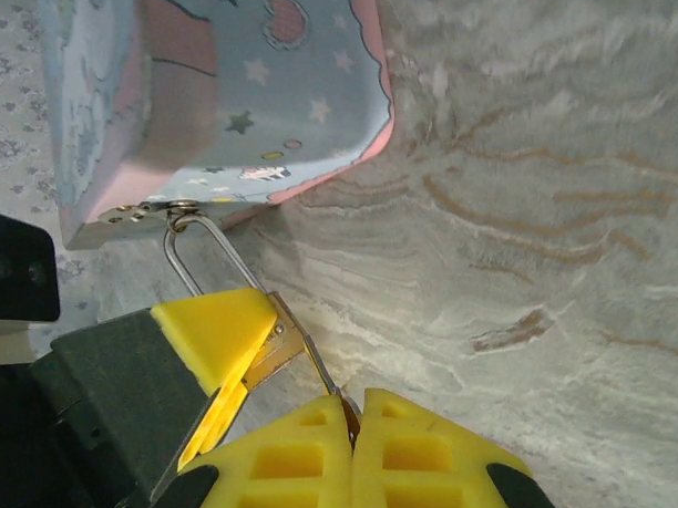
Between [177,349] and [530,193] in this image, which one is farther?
[177,349]

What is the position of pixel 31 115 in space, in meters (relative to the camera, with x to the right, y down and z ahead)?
(-0.430, -0.194, 0.609)

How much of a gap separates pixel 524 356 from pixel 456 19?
0.090 metres

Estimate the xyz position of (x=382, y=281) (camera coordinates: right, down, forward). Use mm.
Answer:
(15, 9, 145)

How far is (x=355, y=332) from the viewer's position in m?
0.159

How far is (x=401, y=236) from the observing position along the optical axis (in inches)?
5.39

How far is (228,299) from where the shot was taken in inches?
5.50

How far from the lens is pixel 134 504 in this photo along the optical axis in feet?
0.386

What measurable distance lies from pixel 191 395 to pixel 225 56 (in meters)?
0.089

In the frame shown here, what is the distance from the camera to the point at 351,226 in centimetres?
15.6

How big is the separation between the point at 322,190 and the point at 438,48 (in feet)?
0.222

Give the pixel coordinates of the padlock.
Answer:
(274, 349)

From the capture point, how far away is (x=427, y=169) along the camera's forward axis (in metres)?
0.127

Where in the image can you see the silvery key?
[324, 371]

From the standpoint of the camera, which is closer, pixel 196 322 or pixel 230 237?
pixel 196 322

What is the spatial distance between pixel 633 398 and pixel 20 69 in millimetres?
776

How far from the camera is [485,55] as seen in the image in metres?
0.109

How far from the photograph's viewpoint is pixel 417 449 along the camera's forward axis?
2.81 inches

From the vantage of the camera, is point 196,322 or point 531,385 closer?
point 531,385
